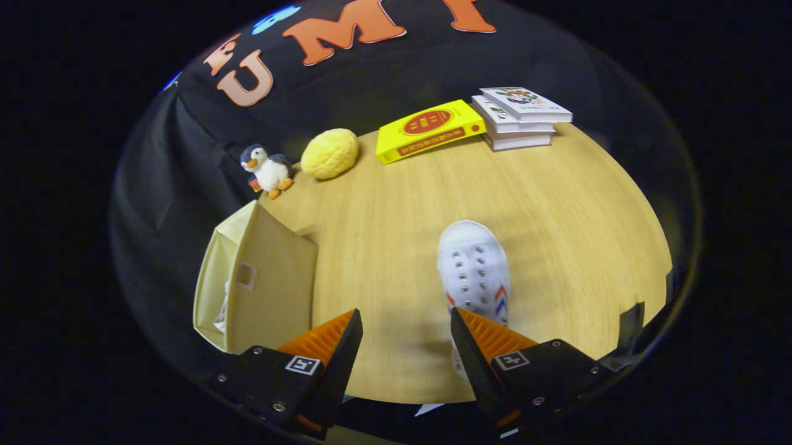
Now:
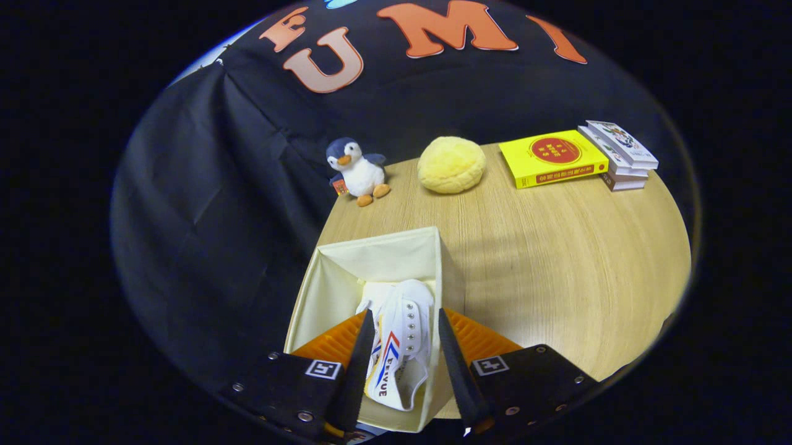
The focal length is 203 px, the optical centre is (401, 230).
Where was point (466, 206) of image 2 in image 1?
[338, 187]
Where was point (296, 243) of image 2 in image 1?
hidden
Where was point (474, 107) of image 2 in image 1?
[364, 98]
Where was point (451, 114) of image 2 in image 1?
[345, 108]
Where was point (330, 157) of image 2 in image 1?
[242, 162]
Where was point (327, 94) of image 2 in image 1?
[249, 107]
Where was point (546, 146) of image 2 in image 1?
[419, 120]
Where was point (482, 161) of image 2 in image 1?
[350, 146]
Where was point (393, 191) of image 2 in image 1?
[295, 183]
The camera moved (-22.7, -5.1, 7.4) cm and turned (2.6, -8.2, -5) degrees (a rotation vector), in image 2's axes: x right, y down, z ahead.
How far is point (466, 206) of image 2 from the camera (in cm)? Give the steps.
Same point in image 1: (338, 187)
Lens distortion: too large to triangulate
Depth ≈ 43.7 cm
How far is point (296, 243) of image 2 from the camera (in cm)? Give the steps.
Same point in image 1: hidden, so can't triangulate
Depth ≈ 87.6 cm
